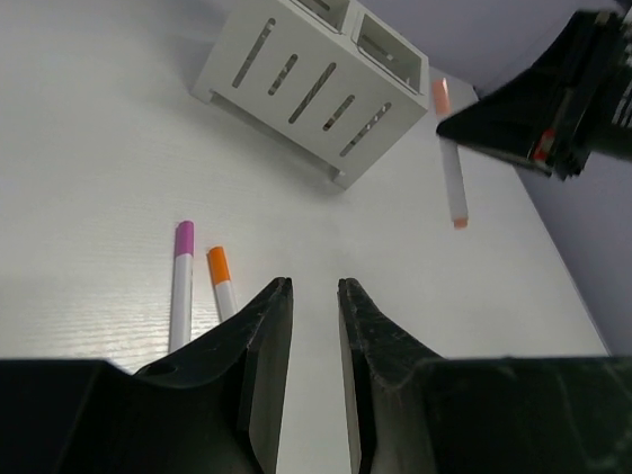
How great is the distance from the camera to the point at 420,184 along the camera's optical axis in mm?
579

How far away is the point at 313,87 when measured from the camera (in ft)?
1.315

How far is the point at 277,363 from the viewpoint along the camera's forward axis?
0.385 feet

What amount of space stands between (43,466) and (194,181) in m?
0.365

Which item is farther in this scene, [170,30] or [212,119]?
[170,30]

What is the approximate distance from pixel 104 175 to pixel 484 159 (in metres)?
0.598

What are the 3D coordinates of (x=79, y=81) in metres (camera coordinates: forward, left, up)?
(0.366, 0.195, 0.128)

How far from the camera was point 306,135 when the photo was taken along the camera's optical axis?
441mm

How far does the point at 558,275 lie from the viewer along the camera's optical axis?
2.184 ft

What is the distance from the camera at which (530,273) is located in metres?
0.620

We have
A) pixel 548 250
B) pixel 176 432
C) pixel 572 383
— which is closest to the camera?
pixel 572 383

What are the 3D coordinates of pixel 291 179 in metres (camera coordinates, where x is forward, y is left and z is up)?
(0.446, 0.025, 0.058)

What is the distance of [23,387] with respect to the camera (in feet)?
0.109

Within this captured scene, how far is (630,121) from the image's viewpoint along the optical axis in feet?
0.832

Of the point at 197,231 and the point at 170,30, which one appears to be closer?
the point at 197,231

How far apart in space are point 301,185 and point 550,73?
24.5 cm

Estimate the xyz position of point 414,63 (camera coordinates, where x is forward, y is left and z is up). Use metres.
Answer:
(0.455, -0.102, 0.181)

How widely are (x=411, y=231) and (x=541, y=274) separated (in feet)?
0.851

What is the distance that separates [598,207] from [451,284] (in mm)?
384

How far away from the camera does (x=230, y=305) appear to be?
333 millimetres

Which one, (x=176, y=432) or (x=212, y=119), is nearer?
(x=176, y=432)

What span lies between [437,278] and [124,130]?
35.1 cm

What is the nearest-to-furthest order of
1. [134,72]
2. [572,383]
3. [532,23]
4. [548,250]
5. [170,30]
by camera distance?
[572,383], [134,72], [170,30], [548,250], [532,23]
